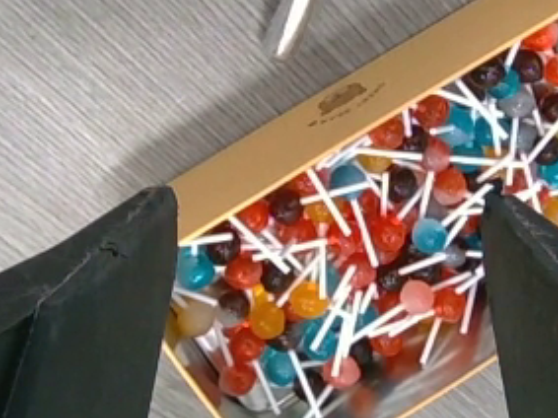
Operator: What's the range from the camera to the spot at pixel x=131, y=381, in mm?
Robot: Approx. 124mm
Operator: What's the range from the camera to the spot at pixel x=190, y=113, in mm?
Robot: Approx. 286mm
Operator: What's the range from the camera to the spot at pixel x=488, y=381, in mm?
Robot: Approx. 374mm
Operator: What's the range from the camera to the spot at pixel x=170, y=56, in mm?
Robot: Approx. 276mm
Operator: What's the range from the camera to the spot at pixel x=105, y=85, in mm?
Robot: Approx. 274mm
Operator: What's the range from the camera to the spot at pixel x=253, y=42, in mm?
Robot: Approx. 281mm
